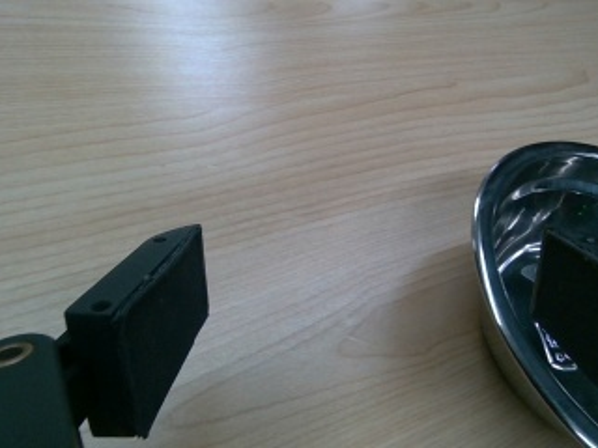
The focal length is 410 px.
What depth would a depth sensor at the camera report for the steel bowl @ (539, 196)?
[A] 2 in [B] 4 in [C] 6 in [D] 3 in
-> C
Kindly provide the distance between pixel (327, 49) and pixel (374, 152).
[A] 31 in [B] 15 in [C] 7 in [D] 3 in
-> D
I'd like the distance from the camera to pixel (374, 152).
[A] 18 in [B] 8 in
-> B
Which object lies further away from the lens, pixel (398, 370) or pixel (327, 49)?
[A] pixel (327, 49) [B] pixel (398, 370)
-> A
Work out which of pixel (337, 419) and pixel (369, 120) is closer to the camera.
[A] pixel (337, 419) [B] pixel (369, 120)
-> A
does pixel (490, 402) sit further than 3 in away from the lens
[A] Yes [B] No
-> A
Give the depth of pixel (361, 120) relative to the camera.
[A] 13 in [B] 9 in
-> B
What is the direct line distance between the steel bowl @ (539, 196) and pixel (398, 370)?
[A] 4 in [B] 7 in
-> A
